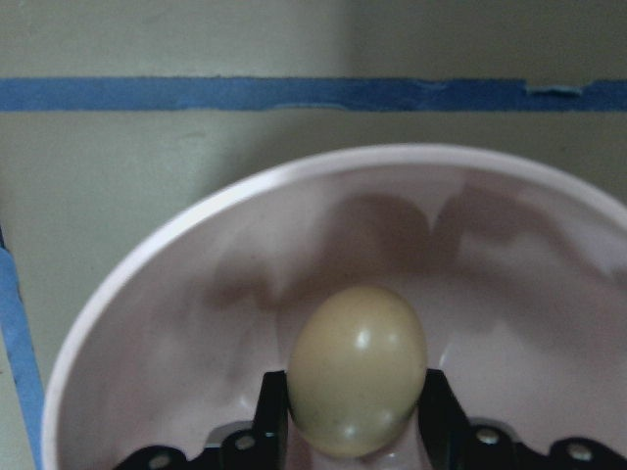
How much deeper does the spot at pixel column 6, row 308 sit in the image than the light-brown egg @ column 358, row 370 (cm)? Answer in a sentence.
The gap is 2.7 centimeters.

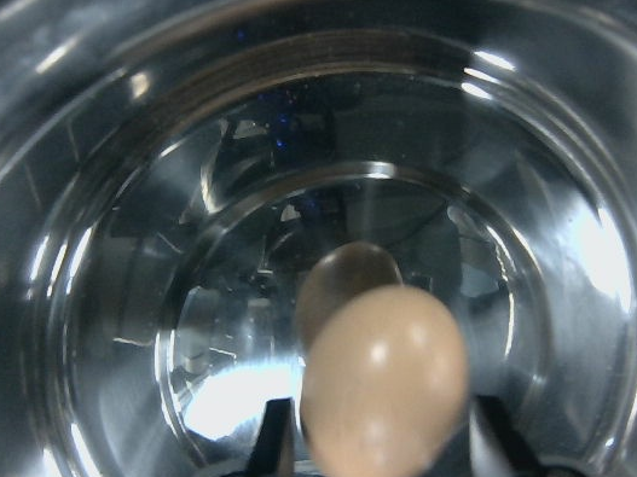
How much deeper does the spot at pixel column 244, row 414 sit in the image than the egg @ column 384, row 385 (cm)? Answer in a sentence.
The gap is 5.1 centimeters.

